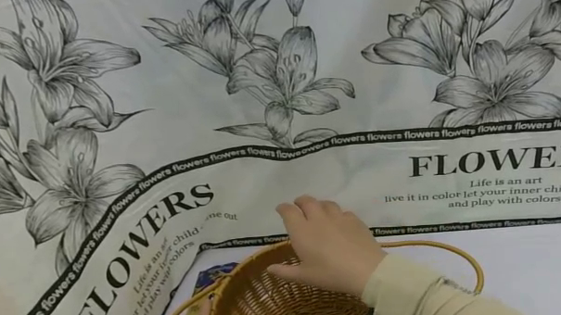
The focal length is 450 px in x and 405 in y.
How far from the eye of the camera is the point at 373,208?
722mm

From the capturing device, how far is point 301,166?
699 mm

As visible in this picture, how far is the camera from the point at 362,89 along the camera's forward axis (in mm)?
618

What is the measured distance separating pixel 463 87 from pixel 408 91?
0.08 metres

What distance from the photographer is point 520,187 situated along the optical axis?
63.7 centimetres

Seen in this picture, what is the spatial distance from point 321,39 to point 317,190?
26.5 cm

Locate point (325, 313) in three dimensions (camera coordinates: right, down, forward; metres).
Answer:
(0.060, 0.242, 0.611)

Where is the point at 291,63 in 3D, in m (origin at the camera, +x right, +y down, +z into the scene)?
(0.017, -0.134, 0.603)

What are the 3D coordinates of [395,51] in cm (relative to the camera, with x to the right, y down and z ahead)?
(14.8, -15.3, 57.5)

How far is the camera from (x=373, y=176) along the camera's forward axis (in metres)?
0.69

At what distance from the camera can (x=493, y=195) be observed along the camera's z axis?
65.9cm

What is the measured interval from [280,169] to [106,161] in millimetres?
229

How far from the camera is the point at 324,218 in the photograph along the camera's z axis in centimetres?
42.9

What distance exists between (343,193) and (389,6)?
32.1 centimetres

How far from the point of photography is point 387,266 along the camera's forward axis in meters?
0.35

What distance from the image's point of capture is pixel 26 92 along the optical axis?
0.54 metres
